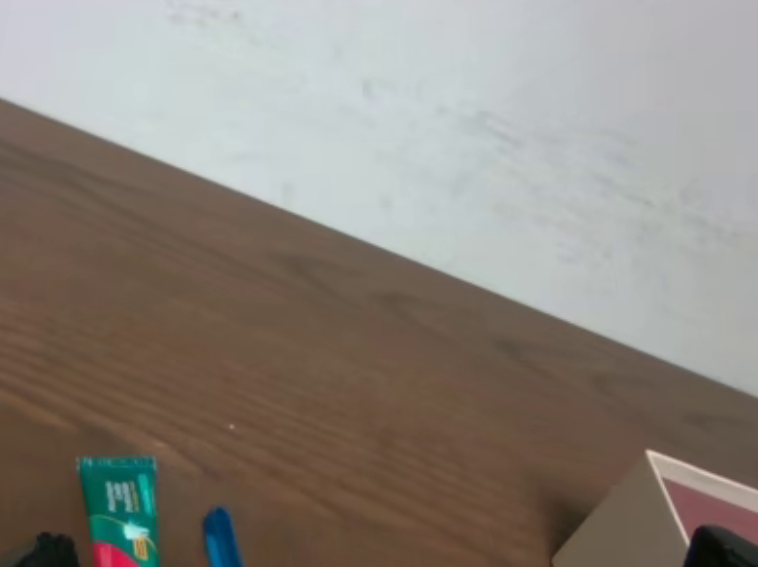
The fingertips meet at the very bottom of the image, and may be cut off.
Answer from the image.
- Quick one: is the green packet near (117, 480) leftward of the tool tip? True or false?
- True.
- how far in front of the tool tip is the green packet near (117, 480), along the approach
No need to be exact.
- 6 in.
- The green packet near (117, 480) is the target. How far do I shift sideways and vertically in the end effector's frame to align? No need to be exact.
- 4 in to the left and 4 in down.
